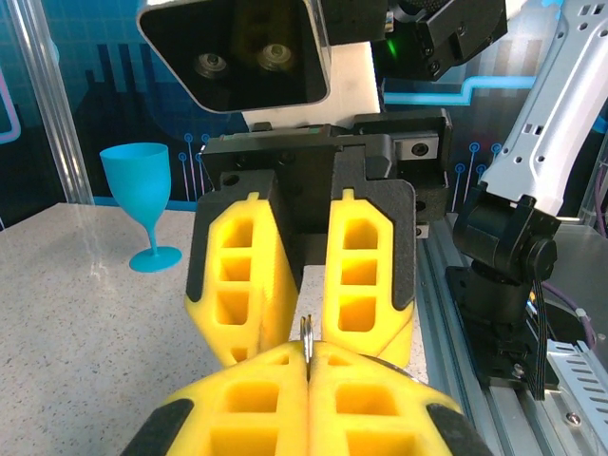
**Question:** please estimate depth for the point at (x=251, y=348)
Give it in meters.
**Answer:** 0.105 m.

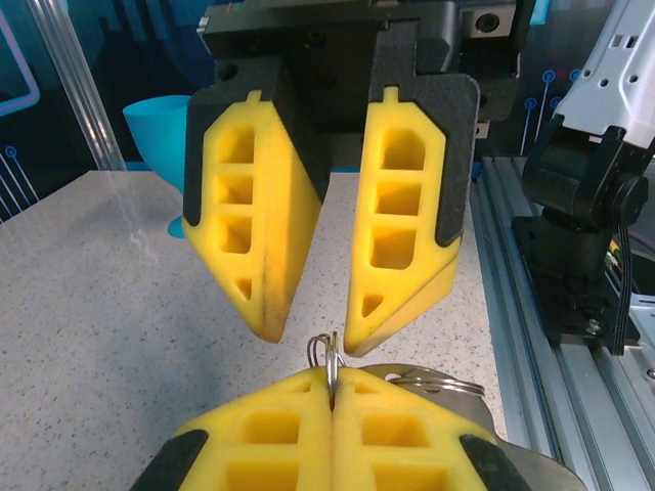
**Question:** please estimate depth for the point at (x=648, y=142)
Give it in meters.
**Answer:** 0.299 m.

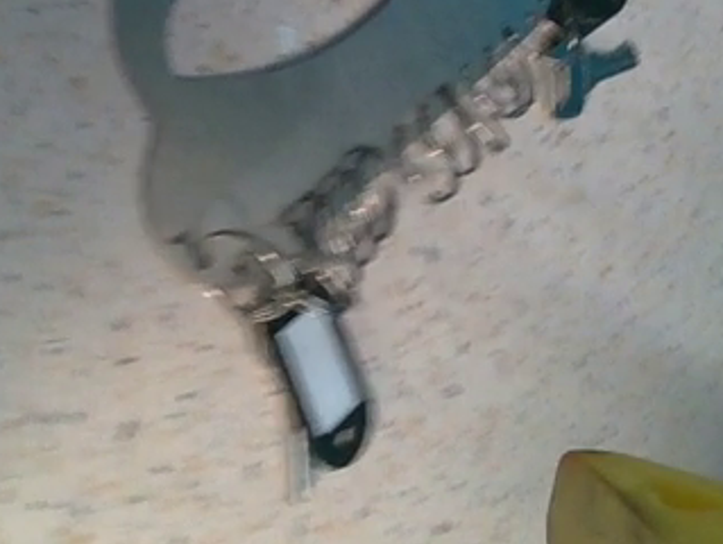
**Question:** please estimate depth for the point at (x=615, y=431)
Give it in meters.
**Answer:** 0.307 m.

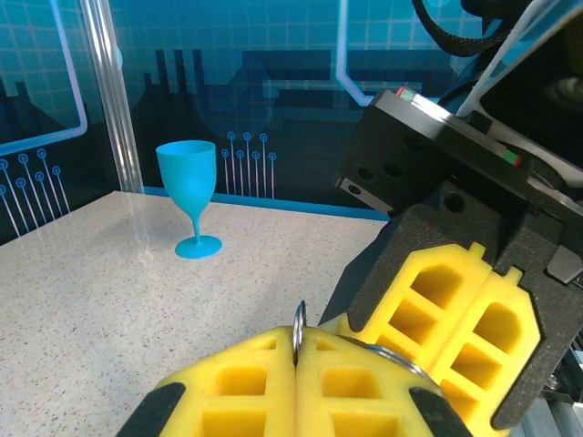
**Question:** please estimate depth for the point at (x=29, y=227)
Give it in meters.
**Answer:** 0.651 m.

